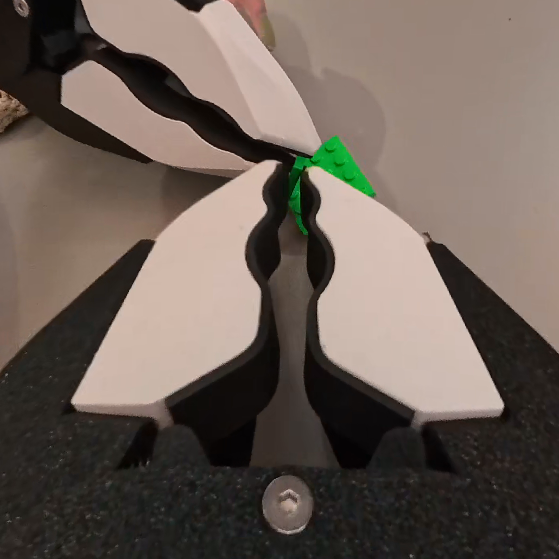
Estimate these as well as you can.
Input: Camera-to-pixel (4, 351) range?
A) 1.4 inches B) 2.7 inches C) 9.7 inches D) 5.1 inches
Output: C
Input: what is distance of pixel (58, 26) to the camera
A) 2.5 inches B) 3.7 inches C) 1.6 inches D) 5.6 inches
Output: D
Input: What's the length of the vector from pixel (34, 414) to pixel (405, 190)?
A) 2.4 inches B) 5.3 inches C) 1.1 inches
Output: B
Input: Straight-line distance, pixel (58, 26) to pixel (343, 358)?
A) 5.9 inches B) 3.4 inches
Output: A
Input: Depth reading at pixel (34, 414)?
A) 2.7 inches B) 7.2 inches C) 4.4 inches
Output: A
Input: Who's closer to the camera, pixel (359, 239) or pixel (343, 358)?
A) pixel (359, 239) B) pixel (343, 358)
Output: B
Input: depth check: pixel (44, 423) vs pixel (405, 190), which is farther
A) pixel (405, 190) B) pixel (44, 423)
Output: A
